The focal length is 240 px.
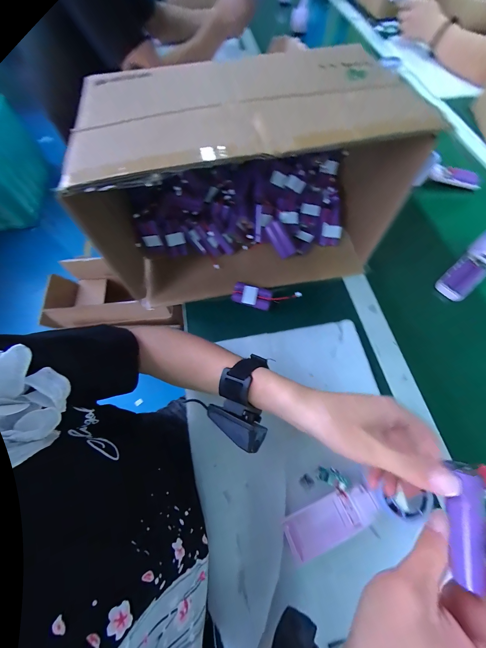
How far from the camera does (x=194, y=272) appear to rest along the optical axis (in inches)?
17.81

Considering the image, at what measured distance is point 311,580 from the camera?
0.263 m

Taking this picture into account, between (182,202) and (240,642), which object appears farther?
(182,202)

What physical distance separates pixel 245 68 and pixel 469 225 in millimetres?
595

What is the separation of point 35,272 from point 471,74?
2.105 m

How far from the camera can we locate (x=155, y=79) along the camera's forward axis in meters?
0.365

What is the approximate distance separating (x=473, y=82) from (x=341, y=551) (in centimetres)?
132.0

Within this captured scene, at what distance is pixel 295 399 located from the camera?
0.225 meters

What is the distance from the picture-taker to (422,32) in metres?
0.859

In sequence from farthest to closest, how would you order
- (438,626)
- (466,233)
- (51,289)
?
(51,289) > (466,233) > (438,626)

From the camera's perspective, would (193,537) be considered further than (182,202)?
No

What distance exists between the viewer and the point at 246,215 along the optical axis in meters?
0.453

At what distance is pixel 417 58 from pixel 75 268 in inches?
53.14

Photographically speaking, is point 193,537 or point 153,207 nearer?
point 193,537

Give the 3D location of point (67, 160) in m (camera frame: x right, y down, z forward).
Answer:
(-0.220, -0.205, 0.305)

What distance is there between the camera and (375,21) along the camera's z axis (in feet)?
3.099

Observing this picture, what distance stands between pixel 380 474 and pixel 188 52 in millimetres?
1105

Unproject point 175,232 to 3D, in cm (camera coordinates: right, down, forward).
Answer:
(-12.4, -16.8, 44.6)

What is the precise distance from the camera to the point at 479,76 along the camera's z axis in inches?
30.32

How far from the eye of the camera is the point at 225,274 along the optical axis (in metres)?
0.440

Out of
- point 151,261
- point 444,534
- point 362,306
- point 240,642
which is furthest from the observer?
point 151,261

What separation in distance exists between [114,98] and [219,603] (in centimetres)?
72.6

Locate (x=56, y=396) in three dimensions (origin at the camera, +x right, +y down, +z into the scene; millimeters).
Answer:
(-143, 56, 187)
